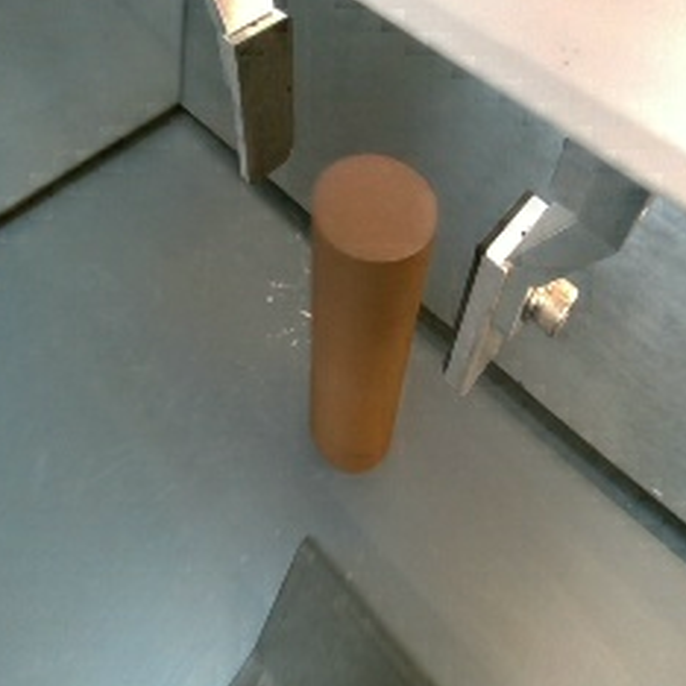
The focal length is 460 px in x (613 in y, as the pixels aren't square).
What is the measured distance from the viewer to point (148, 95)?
32.2 centimetres

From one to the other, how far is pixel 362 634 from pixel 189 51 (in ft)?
1.047

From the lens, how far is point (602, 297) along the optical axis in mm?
215

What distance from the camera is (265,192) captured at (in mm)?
304

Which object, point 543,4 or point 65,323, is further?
point 65,323

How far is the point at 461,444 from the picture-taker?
0.223 metres

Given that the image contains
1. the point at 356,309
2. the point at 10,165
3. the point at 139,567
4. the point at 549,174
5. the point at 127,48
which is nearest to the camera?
the point at 356,309

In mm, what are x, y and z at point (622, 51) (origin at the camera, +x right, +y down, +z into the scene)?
(38, -30, 64)

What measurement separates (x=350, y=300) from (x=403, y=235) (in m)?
0.022

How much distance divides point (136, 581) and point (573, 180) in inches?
7.28

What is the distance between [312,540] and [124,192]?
22.8 centimetres

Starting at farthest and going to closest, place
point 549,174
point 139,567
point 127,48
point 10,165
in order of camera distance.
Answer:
point 127,48 > point 10,165 > point 549,174 > point 139,567

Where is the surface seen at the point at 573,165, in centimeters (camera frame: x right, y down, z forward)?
(4.5, -2.6, 9.2)

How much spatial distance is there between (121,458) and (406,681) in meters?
0.143

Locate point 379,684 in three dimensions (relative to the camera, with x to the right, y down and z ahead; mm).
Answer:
(12, 81, 145)

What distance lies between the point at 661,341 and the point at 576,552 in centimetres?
7.9

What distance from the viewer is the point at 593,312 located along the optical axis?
0.710ft

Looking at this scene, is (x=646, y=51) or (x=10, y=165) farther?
(x=10, y=165)

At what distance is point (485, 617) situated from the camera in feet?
0.610

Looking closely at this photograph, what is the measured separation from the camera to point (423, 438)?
0.732 feet

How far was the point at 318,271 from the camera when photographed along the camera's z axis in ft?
0.492

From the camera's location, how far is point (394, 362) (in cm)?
16.7

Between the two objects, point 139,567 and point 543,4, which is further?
point 139,567
